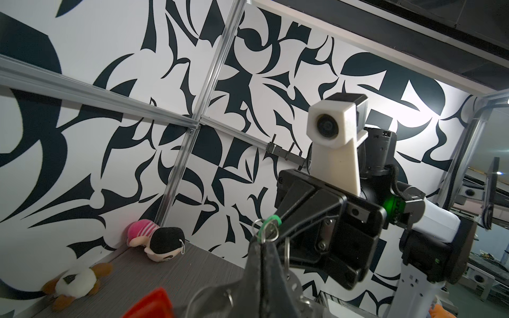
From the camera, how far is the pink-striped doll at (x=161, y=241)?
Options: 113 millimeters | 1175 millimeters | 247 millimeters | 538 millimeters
538 millimeters
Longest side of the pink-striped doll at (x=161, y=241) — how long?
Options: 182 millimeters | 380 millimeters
182 millimeters
